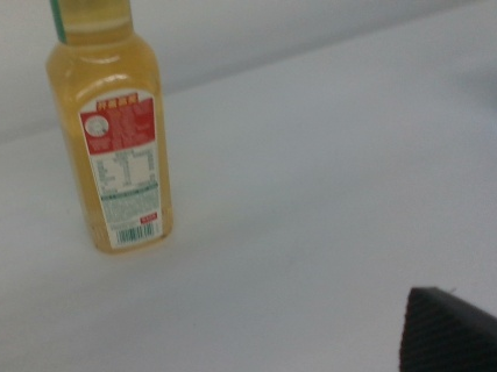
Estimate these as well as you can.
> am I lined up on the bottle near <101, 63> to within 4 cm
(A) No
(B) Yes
A
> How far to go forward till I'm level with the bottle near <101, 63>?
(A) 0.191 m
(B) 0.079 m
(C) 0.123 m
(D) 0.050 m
A
